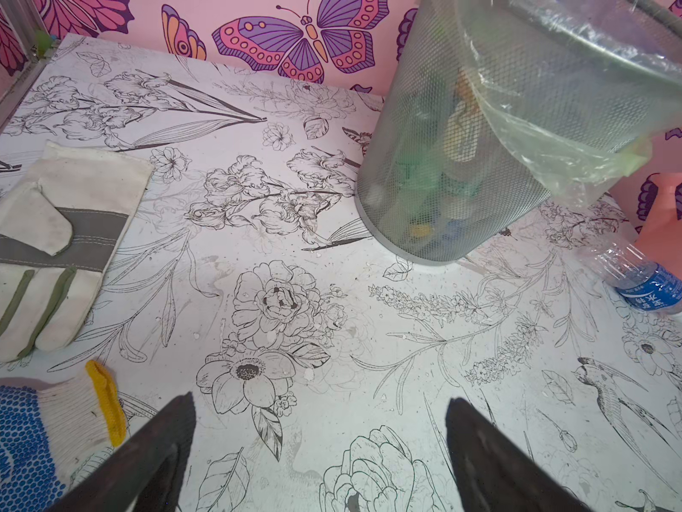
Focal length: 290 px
Give me the depth of the bin at 436,177. Answer in centimeters. -> about 31.4 cm
Kindly provide the distance between the bin at 436,177 and the surface at 147,146. Answer in centimeters. -> about 39.4 cm
Say the depth of the surface at 147,146. Answer in centimeters. -> about 39.3 cm
Which of the two, the surface at 486,457 or the surface at 388,110, is further from the camera? -> the surface at 388,110
Of the surface at 237,426 and the surface at 311,315, which is a longer way from the camera? -> the surface at 311,315
Relative to the camera, is the surface at 128,387 farther off than the surface at 440,470? -> nope
